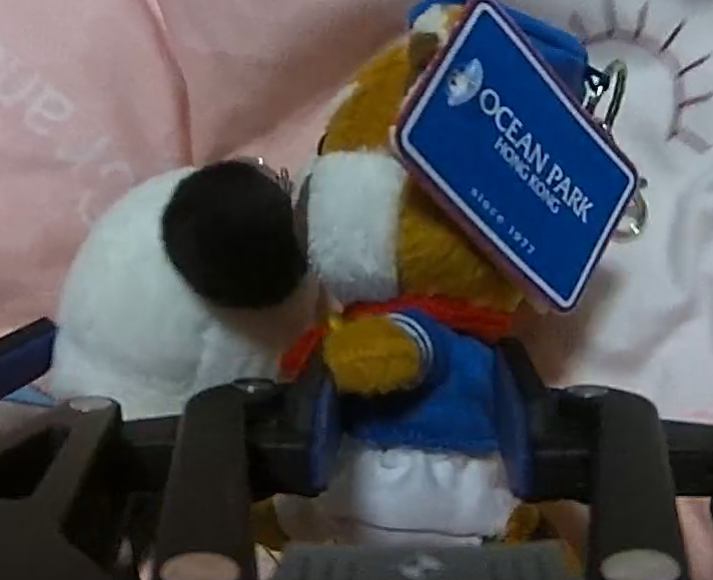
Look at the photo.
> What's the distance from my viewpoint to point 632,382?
The depth is 19.5 centimetres.
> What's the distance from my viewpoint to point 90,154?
The depth is 23.9 centimetres.
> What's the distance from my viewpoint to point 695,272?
The depth is 19.8 centimetres.
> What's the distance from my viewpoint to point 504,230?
The depth is 15.3 centimetres.
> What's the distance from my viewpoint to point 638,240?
The depth is 20.6 centimetres.
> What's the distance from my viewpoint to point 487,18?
The depth is 13.8 centimetres.
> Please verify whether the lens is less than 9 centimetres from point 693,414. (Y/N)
N
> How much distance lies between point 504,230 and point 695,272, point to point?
Best guess: 7.9 centimetres.
